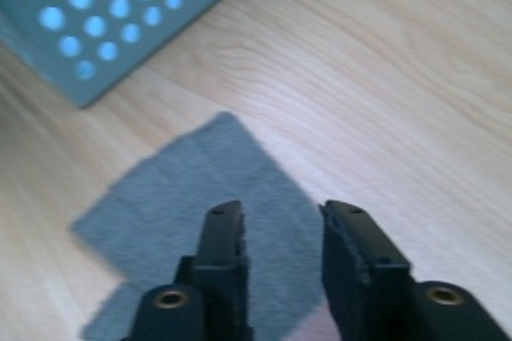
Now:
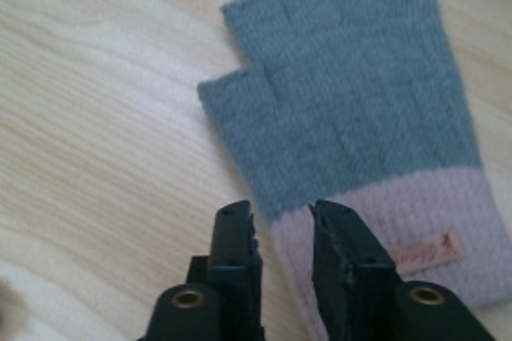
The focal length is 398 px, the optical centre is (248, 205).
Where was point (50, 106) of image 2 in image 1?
[484, 180]
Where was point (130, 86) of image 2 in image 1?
out of view
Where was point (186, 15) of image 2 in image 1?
out of view
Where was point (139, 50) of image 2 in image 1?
out of view
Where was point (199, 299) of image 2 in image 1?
on the gripper
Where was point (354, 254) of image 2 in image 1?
on the gripper
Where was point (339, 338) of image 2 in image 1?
on the gripper
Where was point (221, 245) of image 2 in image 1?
on the gripper
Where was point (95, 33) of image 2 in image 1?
out of view
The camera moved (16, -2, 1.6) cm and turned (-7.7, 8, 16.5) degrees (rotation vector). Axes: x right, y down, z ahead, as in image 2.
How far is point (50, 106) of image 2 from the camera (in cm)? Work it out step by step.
Match in image 1: (484, 180)
Lens distortion: small
Without the rotation = (484, 180) rotated by (7.7, -8, -16.5) degrees = (397, 73)
Parallax in x = 397 - 50 = 347 px
Pixels from centre = 397 - 248 = 149 px
Depth = (focal length * move right - pixels from centre * move ahead) / parallax = (398 * 16 - 149 * 1.6) / 347 = (6368 - 238.4) / 347 = 6129.6 / 347 = 17.7 cm
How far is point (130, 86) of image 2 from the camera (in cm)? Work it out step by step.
Match in image 1: out of view, so can't triangulate
Estimated depth: about 17.5 cm
